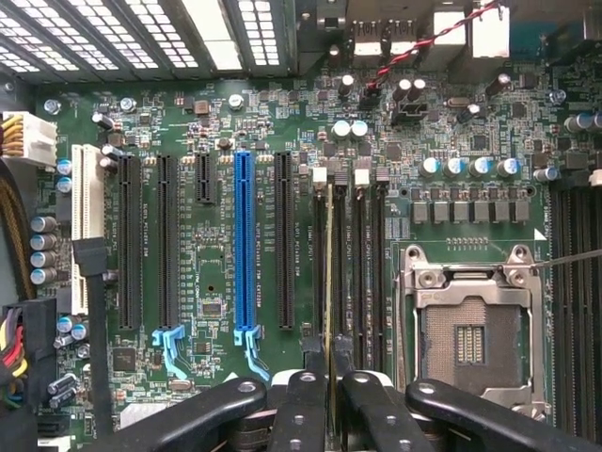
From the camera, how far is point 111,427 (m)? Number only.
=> 0.195
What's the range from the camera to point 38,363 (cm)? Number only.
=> 18.2
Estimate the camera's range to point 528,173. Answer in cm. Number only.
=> 19.4
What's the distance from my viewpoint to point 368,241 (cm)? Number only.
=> 19.3
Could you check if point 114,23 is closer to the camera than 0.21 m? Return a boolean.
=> true
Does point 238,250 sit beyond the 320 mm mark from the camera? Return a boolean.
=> false
